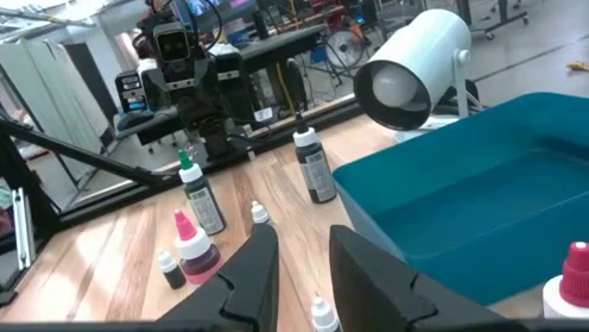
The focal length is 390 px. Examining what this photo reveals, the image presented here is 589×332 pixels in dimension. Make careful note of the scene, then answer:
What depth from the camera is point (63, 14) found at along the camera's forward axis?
4311mm

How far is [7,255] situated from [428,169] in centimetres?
75.3

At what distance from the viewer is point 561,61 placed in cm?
309.1

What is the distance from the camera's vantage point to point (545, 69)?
3.01 m

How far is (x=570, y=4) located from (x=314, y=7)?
8.598 feet

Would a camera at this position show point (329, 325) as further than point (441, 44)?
No

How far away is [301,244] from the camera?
16.92 inches

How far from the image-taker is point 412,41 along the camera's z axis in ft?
1.65

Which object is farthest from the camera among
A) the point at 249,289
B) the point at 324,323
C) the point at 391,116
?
the point at 391,116

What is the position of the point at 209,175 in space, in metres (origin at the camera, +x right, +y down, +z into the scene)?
(-0.164, 0.018, 0.732)

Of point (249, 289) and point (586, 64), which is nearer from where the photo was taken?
point (249, 289)

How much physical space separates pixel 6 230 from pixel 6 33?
4599mm

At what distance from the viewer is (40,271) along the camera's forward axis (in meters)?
0.57

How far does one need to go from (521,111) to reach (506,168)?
6.6 centimetres

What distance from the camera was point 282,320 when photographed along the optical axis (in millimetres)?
332

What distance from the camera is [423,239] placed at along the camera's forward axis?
0.38 meters

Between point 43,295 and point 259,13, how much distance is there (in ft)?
3.05

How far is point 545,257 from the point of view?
0.28 metres

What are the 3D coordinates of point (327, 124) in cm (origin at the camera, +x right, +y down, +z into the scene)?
(6.4, -8.3, 78.0)

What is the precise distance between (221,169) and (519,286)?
54.9 cm

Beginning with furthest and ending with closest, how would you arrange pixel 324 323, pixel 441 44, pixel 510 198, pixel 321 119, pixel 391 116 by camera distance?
pixel 321 119, pixel 391 116, pixel 441 44, pixel 510 198, pixel 324 323

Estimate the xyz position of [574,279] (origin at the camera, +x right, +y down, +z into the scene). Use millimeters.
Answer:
(109, 44, 157)
